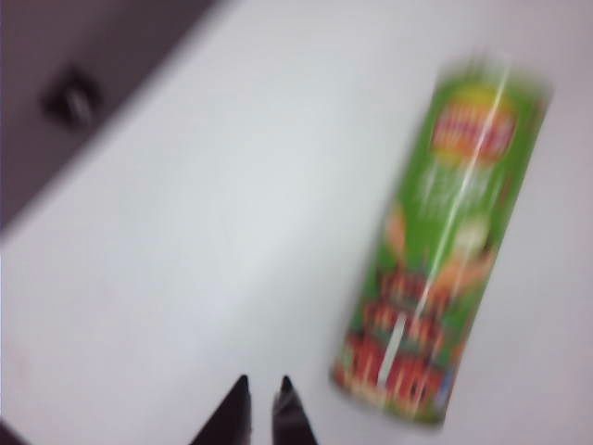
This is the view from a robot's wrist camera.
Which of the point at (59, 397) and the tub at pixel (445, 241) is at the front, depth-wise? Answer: tub at pixel (445, 241)
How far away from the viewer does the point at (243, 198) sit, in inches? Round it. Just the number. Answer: 13
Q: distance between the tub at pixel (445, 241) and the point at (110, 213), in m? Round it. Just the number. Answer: 0.26
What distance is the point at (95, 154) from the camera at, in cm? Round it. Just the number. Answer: 36
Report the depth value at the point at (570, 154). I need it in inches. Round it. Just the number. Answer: 12
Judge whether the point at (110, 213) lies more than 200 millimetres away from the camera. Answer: yes
